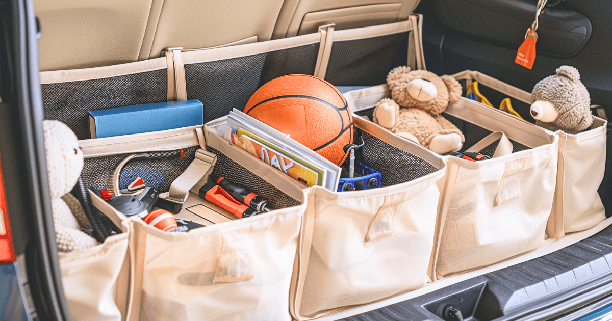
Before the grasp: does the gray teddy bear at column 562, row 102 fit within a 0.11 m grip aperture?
no
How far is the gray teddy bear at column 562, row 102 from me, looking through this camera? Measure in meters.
Maybe 1.647 m.
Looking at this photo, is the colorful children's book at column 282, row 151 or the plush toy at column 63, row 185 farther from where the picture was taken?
The colorful children's book is farther.
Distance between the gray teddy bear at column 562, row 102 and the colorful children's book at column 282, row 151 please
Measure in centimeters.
Approximately 72.8 cm.
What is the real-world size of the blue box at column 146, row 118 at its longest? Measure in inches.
Around 9.9 in, longest side.
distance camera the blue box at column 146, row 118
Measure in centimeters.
It's 147.6 cm away.
